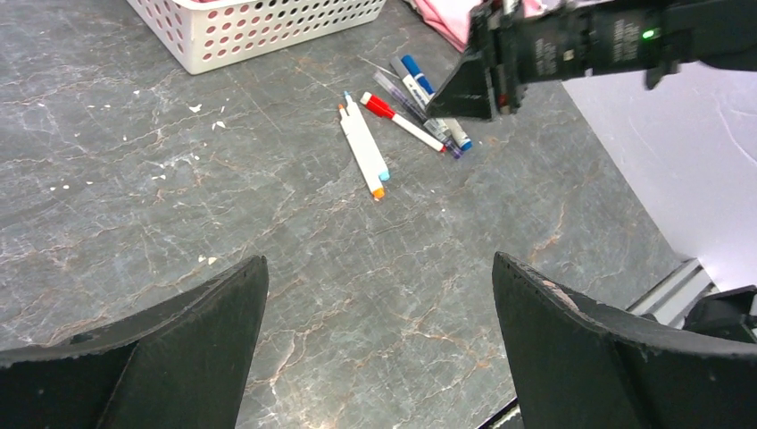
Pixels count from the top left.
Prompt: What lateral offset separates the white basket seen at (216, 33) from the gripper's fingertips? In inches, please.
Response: Should be 5.5 in to the left.

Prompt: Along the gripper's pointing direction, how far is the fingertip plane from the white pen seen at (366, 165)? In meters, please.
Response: 0.204 m.

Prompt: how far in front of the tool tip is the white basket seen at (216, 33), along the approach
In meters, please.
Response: 0.245 m or so.

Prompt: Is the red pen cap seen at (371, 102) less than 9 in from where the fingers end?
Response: No.

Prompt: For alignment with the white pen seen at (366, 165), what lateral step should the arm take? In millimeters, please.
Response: I'd say 15 mm to the left.

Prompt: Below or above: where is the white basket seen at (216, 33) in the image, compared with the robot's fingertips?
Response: The white basket seen at (216, 33) appears above the robot's fingertips in the image.

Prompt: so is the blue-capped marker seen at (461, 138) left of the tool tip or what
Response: No.

